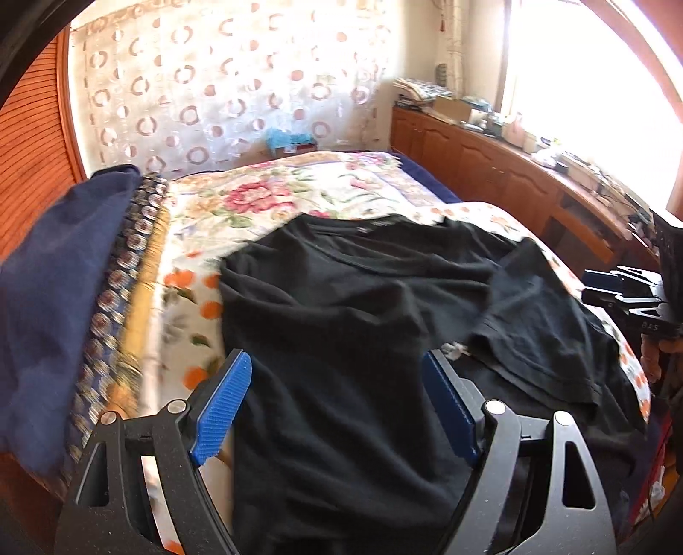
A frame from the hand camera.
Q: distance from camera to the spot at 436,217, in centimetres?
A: 36.3 cm.
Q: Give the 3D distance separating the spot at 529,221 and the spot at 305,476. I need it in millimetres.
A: Around 1496 mm.
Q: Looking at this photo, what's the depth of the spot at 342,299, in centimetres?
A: Looks like 20.5 cm.
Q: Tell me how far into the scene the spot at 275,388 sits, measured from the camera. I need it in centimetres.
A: Roughly 16.4 cm.
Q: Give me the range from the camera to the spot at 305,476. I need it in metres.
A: It's roughly 0.124 m from the lens.
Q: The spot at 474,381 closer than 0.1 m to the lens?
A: No
